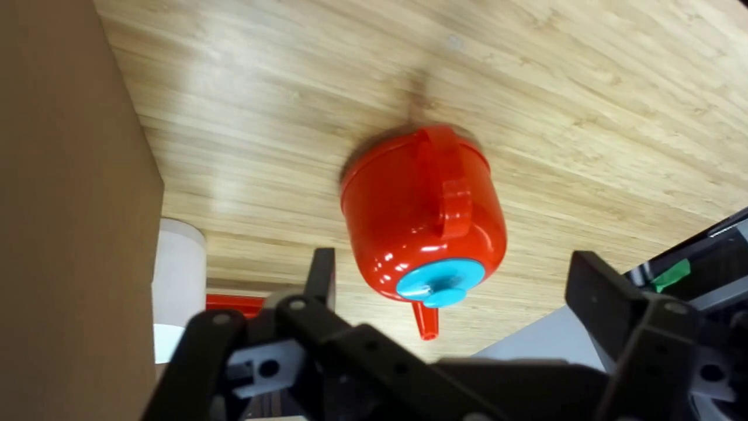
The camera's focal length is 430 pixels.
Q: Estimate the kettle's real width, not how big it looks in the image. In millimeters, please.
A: About 98 mm.
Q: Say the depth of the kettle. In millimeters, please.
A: About 247 mm.
